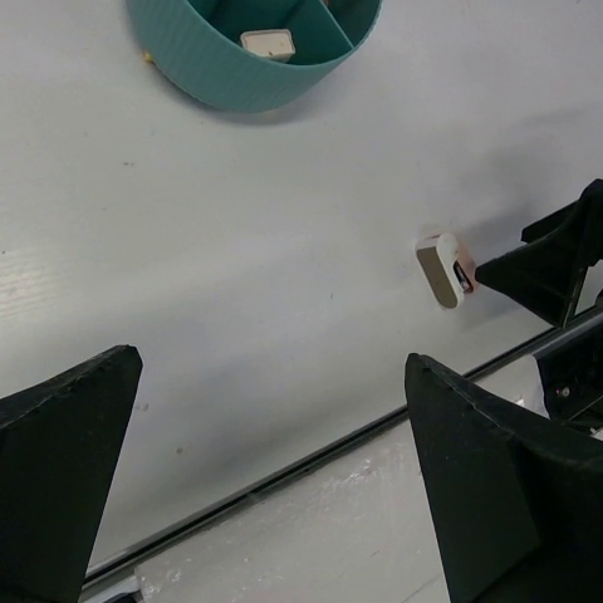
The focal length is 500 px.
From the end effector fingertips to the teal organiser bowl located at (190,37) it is twenty centimetres.
